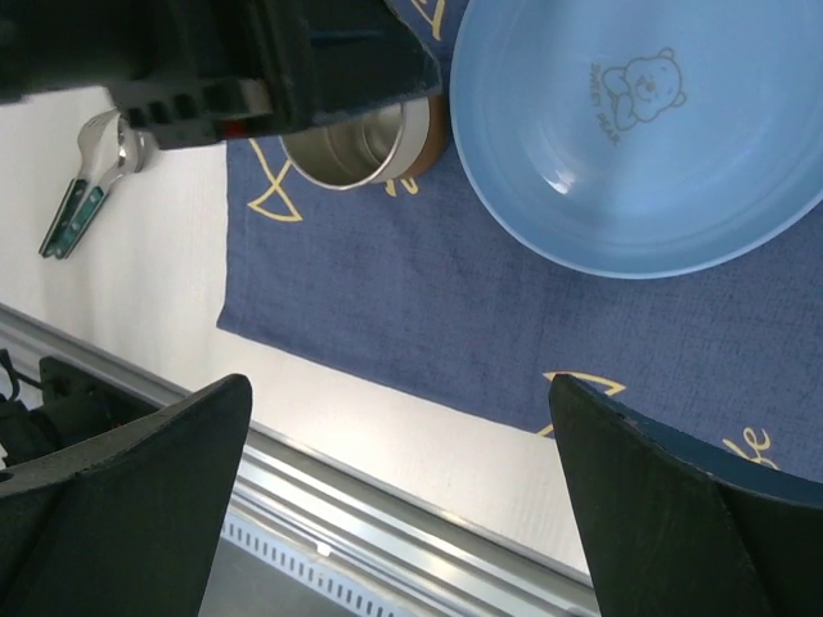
Which one, the spoon at pixel (133, 153) or the light blue plate at pixel (638, 138), is closer to the gripper's fingertips? light blue plate
Which direction, right or left, would a robot push the spoon at pixel (133, 153) to get it to the dark blue cloth at pixel (406, 292)? right
To get to the dark blue cloth at pixel (406, 292), does the light blue plate at pixel (638, 138) need to travel up or down in the frame? down
Is a 12 cm forward movement of the gripper going to overshoot the dark blue cloth at pixel (406, 292) with the fingertips? no
